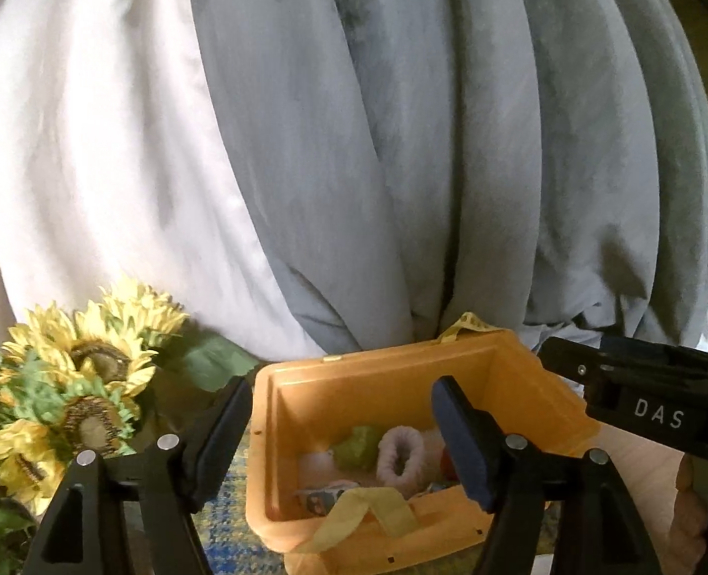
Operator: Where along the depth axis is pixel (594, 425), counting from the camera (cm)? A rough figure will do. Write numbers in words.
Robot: nineteen centimetres
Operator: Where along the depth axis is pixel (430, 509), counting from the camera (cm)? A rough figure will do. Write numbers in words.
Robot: fifteen centimetres
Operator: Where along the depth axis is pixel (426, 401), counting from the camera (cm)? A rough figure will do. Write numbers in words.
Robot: thirty-five centimetres
